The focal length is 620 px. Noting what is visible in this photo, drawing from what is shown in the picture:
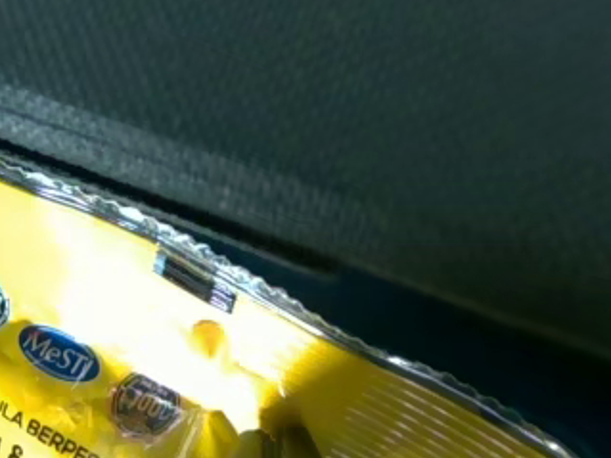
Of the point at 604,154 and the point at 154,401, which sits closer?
the point at 604,154

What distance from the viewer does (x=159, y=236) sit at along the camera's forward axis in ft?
0.294

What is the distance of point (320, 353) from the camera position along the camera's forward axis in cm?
8.6

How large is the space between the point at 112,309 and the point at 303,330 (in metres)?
0.032

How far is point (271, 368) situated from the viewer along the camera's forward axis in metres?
0.089

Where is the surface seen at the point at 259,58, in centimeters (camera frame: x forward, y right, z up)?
(7.2, -0.5, 2.0)

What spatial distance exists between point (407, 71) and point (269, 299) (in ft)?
0.117

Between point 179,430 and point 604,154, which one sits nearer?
point 604,154

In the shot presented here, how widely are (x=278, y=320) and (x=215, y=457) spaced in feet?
0.086

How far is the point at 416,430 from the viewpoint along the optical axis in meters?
0.084

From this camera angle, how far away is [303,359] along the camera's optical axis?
87mm

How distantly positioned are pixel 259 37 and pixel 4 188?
0.167 feet

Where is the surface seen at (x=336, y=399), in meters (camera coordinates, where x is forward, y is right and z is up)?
(0.087, 0.004, -0.024)

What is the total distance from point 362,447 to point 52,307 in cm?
5.5

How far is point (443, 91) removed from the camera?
0.231 ft

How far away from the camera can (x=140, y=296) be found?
0.093 metres

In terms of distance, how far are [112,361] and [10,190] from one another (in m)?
0.032

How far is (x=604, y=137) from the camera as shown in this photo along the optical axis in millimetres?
69

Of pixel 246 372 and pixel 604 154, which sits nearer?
pixel 604 154

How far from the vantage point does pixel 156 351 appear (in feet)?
0.315

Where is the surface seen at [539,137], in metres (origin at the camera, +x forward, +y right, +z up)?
(0.070, 0.025, 0.010)
